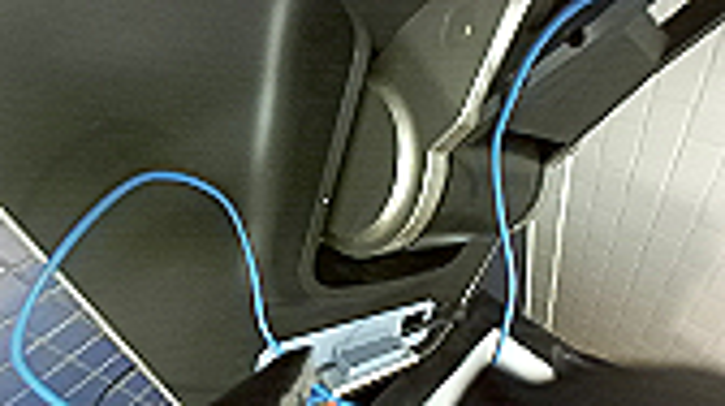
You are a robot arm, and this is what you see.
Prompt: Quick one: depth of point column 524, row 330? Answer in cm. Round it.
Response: About 94 cm

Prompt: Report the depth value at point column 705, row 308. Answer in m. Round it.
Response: About 1.12 m

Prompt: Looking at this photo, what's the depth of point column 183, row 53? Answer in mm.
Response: About 200 mm

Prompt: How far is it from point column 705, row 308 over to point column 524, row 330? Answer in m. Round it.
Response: About 0.63 m

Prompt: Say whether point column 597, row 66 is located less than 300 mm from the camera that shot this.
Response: Yes

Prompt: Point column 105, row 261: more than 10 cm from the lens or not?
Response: Yes

